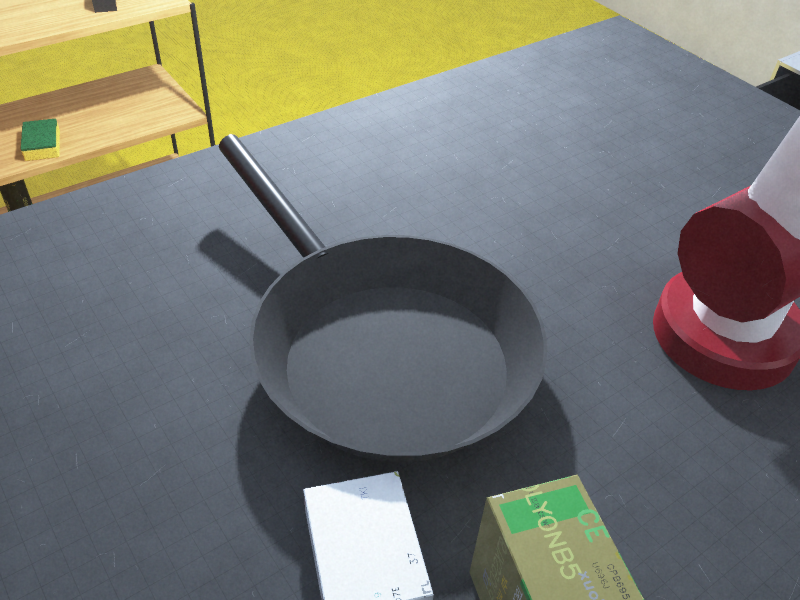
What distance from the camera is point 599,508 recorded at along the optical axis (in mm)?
575

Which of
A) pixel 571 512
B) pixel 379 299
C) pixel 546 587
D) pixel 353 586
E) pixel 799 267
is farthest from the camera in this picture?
pixel 379 299

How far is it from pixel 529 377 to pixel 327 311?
0.194 meters

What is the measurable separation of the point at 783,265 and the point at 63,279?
0.608 m

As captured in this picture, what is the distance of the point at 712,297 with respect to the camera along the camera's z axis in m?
0.626

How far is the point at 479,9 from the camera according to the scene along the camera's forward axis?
10.639 ft

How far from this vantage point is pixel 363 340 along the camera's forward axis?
2.222ft

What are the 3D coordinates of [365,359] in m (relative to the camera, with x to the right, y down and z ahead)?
(-0.029, 0.051, 0.662)

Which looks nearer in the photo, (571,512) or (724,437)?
(571,512)

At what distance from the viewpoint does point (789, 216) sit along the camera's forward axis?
1.835 feet

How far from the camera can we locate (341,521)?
1.724 feet

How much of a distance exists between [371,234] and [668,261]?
0.976ft

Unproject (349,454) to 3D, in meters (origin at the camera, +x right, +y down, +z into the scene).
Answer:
(-0.039, 0.119, 0.599)

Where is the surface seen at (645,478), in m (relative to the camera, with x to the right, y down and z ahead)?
(0.188, 0.136, 0.595)

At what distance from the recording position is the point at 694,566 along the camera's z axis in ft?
1.790

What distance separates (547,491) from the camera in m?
0.470

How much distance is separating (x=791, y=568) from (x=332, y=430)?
34.5 cm

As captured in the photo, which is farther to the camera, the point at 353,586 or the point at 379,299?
the point at 379,299

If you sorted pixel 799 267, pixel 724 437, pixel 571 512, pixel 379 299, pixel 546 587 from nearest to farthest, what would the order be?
1. pixel 546 587
2. pixel 571 512
3. pixel 799 267
4. pixel 724 437
5. pixel 379 299

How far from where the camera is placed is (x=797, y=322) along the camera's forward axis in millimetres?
672

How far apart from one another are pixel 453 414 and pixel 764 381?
26.4 centimetres

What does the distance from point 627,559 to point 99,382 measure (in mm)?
431

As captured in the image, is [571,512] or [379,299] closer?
[571,512]
